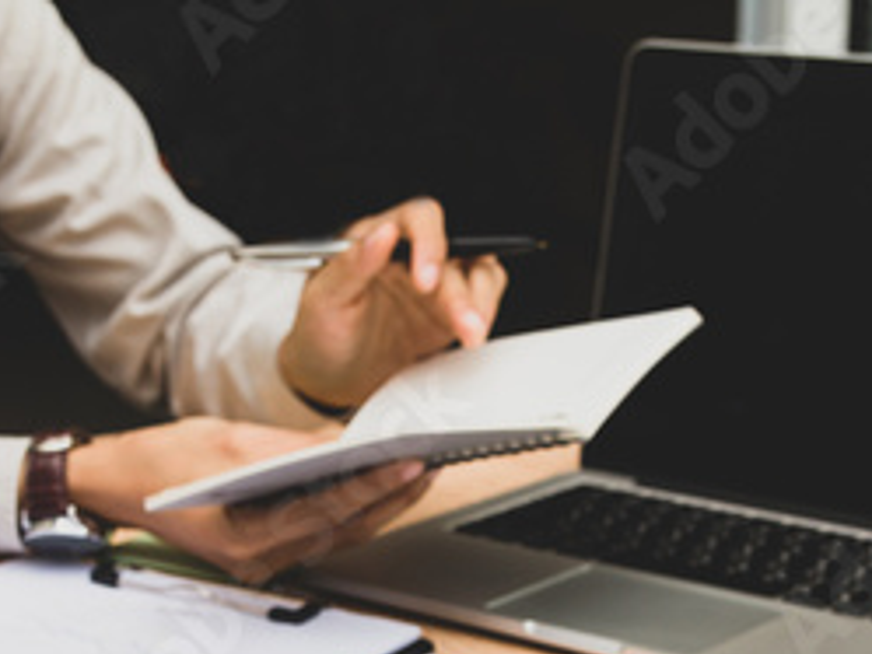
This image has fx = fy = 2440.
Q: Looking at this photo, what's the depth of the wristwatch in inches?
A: The image puts the wristwatch at a depth of 39in.
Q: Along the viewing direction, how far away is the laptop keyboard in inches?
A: From where the picture was taken, the laptop keyboard is about 36in away.
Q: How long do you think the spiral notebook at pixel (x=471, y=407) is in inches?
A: From one end to the other, the spiral notebook at pixel (x=471, y=407) is roughly 8in.
